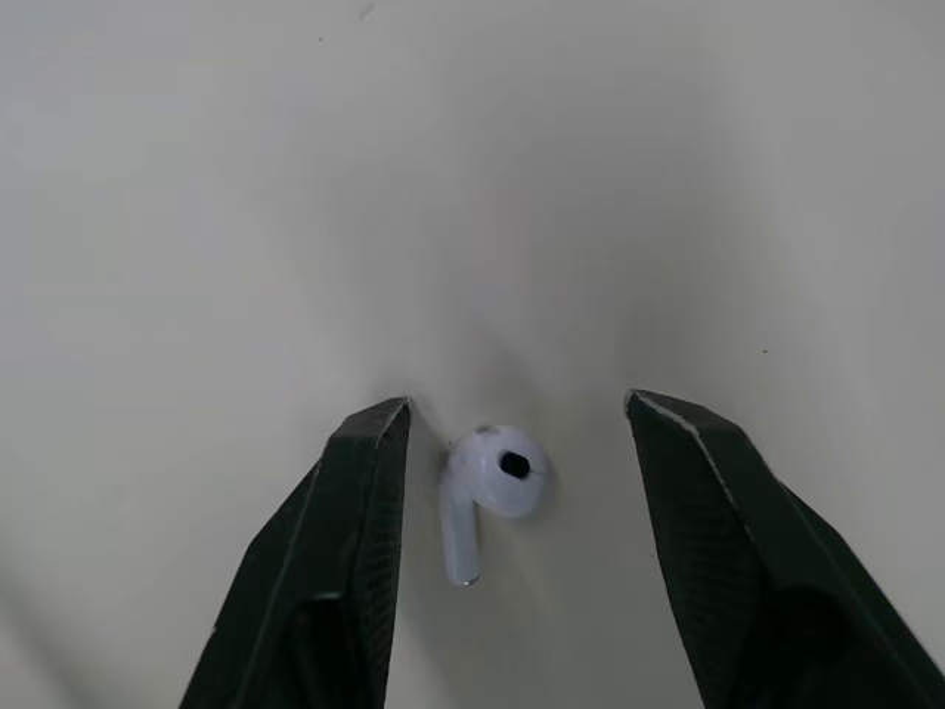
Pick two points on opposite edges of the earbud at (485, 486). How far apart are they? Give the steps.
Real size ≈ 2.3 cm
Edges: (443, 539), (527, 436)
Size in the image = √((527 - 443)² + (539 - 436)²) = 133 px
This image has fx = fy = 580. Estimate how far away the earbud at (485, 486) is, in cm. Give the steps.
Depth = focal length · real size / size in the image = 580 · 2.3 / 133 = 10.0 cm
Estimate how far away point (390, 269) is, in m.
0.101
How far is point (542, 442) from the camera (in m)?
0.104
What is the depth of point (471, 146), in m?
0.100
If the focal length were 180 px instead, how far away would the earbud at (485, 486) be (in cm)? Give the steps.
Depth = focal length · real size / size in the image = 180 · 2.3 / 133 = 3.1 cm
